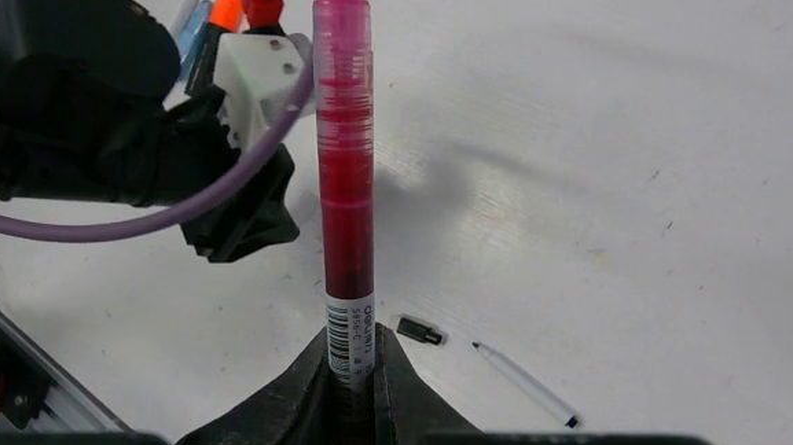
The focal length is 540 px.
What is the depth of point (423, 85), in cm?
43.6
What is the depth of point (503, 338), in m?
0.391
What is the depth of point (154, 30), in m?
0.244
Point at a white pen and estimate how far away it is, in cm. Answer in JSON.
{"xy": [498, 360], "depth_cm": 39.0}
